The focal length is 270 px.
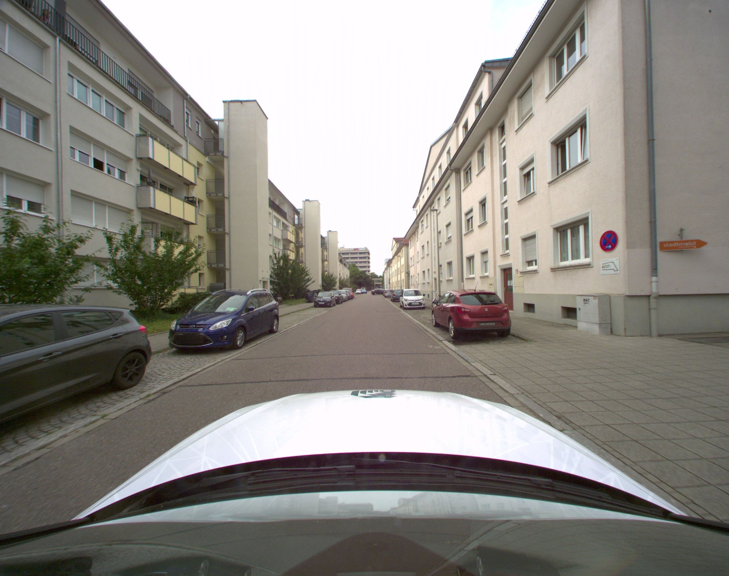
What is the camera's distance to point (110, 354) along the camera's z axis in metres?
4.33

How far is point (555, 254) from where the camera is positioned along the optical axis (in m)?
9.88

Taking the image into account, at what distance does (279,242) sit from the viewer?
38866 mm

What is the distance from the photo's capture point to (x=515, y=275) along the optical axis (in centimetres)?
1251

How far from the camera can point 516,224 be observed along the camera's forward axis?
40.4 feet

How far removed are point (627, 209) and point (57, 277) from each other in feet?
52.9

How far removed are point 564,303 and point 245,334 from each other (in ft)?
34.1

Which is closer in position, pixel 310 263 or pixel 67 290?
pixel 67 290

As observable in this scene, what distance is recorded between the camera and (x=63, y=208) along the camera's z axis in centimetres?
1143

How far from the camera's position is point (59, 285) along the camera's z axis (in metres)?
8.48

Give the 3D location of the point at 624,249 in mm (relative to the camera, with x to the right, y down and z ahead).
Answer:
(6614, -936, 7072)

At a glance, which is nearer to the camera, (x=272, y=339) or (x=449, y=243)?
(x=272, y=339)

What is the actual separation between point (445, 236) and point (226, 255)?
19.4m

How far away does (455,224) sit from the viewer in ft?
66.2

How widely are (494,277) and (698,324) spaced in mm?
8016

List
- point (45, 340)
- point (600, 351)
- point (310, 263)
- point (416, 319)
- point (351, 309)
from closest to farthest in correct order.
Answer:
1. point (45, 340)
2. point (600, 351)
3. point (416, 319)
4. point (351, 309)
5. point (310, 263)

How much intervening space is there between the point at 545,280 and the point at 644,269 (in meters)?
3.39

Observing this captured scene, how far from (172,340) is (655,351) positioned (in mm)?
10764

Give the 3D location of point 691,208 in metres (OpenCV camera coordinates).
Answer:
(8.29, -1.97, 7.03)

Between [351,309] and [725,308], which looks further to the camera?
[351,309]

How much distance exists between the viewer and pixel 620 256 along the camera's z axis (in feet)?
23.5

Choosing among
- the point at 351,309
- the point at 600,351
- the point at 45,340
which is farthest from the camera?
the point at 351,309

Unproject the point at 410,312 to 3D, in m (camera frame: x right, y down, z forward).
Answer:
(2.50, 1.60, 16.73)
